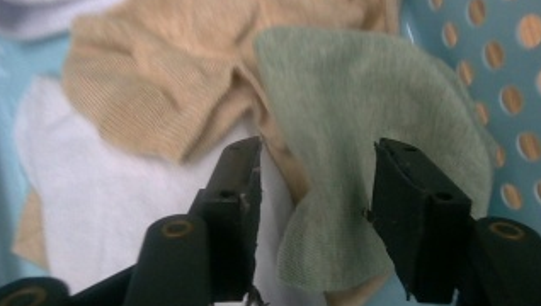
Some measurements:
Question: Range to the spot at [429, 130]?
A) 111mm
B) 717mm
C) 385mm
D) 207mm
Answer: A) 111mm

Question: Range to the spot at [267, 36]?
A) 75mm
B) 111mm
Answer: B) 111mm

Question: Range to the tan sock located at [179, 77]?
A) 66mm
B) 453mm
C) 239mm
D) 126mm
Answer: D) 126mm

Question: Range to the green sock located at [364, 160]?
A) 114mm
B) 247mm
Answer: A) 114mm

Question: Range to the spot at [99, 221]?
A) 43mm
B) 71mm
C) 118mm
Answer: C) 118mm

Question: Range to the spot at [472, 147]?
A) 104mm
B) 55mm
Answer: A) 104mm

